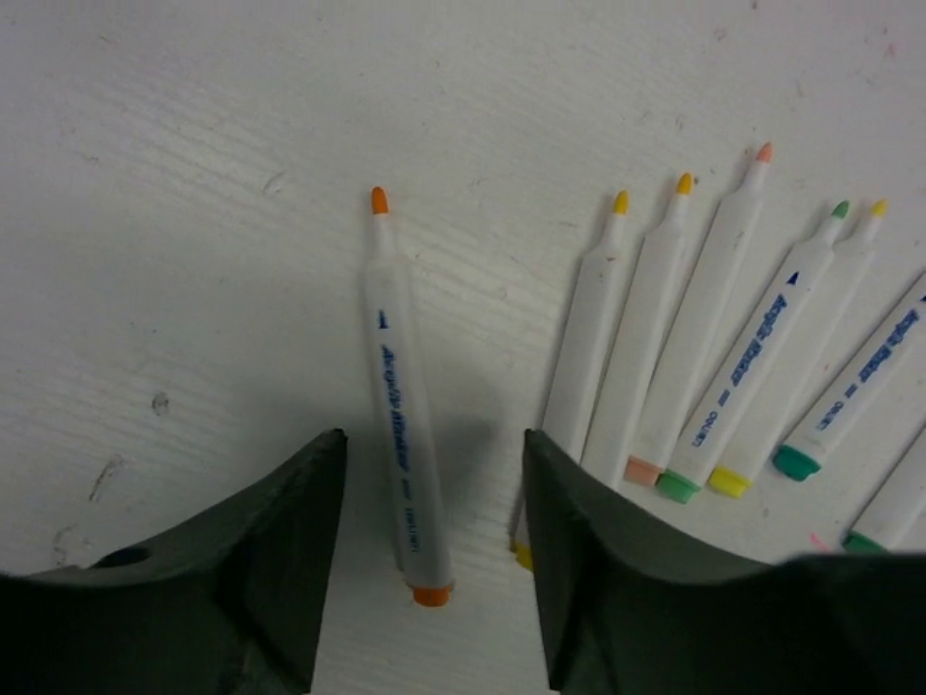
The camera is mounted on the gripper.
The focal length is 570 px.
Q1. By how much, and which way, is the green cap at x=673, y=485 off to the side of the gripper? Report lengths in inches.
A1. right: 2.8 in

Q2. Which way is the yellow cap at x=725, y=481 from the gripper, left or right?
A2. right

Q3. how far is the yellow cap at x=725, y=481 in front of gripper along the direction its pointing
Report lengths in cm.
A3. 0.7 cm

